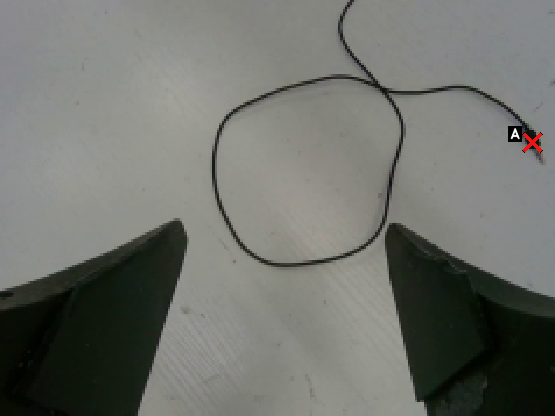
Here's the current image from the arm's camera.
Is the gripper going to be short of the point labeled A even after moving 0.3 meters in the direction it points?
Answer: no
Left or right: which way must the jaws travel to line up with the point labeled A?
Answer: right
